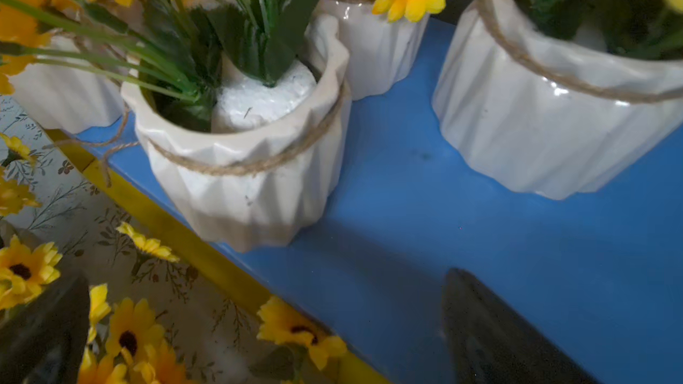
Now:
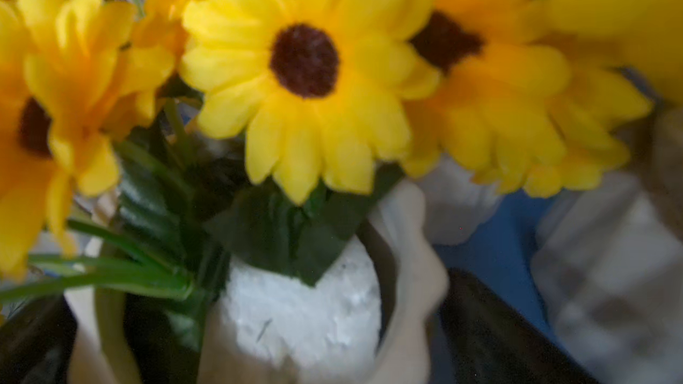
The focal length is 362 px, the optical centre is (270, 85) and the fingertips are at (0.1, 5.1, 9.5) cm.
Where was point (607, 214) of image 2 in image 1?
[464, 39]
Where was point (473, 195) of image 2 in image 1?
[385, 43]
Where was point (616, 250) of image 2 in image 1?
[467, 58]
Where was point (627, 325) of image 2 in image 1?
[472, 101]
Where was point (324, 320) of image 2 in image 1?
[284, 103]
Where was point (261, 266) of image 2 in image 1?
[242, 68]
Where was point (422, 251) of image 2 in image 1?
[335, 43]
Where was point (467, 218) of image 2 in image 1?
[384, 67]
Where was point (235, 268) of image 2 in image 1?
[225, 81]
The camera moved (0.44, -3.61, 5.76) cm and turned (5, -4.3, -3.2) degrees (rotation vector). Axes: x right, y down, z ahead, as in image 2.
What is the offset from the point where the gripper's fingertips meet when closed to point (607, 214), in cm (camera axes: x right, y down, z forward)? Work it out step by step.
Same point in image 1: (464, 39)
Lens distortion: small, but non-square pixels can throw off triangulation
Depth ≈ 10.9 cm
Right of the camera ≈ 10.2 cm
Down from the camera ≈ 3.6 cm
From the fingertips = (right, down, depth) - fingertips = (10.2, 3.6, 10.9) - (0.1, 5.1, 9.5) = (10.1, -1.5, 1.4) cm
Is that point where the fingertips would close? no
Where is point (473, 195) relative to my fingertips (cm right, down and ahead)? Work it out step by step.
Same point in image 1: (385, 43)
Lens distortion: small, but non-square pixels can throw off triangulation
Depth ≈ 13.0 cm
Right of the camera ≈ 7.3 cm
Down from the camera ≈ 3.7 cm
From the fingertips = (right, down, depth) - fingertips = (7.3, 3.7, 13.0) - (0.1, 5.1, 9.5) = (7.2, -1.4, 3.5) cm
Is that point where the fingertips would close? no
